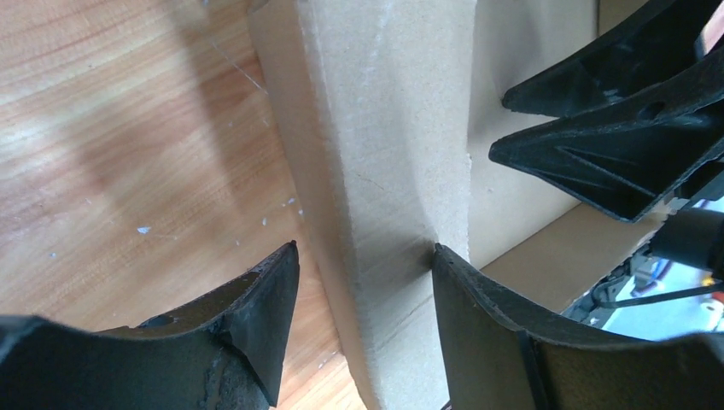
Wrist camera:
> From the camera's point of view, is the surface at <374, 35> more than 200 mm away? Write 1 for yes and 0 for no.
0
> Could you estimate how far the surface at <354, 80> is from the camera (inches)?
4.1 in
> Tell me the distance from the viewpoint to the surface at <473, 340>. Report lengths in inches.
3.6 in
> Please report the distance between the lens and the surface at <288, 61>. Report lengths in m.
0.114 m
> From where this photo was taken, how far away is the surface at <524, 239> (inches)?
11.2 in
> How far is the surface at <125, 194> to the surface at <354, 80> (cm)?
9.7 cm
